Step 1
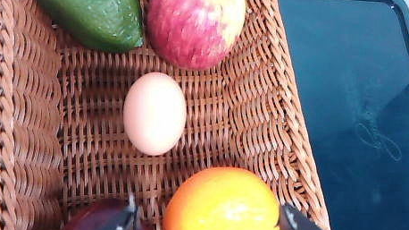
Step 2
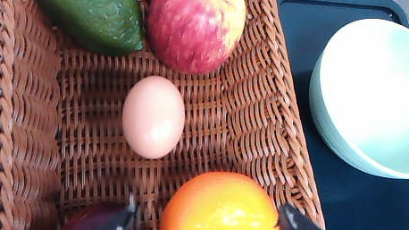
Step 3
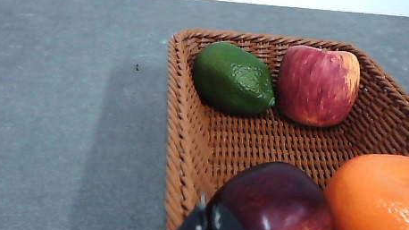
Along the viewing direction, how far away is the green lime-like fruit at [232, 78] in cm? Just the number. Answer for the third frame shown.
34.8
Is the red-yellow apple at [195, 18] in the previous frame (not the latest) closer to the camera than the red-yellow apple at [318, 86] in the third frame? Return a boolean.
True
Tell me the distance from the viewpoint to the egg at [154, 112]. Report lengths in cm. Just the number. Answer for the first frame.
27.0
